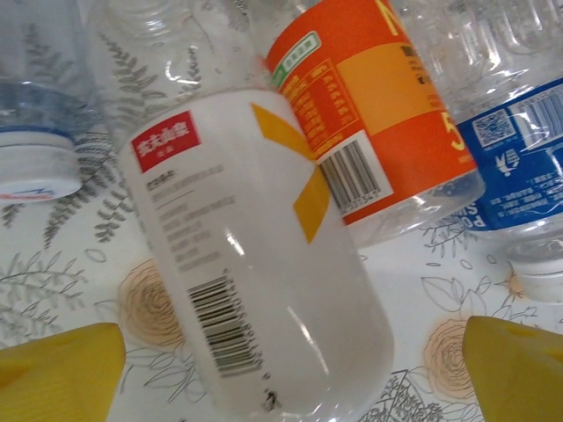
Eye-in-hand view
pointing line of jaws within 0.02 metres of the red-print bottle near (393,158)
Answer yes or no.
No
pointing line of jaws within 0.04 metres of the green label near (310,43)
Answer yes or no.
No
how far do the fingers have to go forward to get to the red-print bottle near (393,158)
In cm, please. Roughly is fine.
Close to 4 centimetres.
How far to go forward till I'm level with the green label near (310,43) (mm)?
The green label near (310,43): 67 millimetres.
